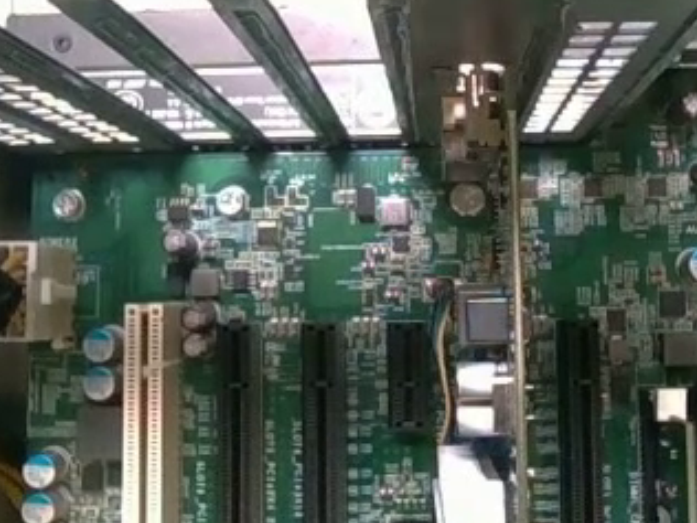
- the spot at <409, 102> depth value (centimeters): 17
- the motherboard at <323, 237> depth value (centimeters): 22
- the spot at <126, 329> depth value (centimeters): 21
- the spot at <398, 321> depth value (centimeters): 21
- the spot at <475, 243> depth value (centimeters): 21
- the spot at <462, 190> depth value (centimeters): 21
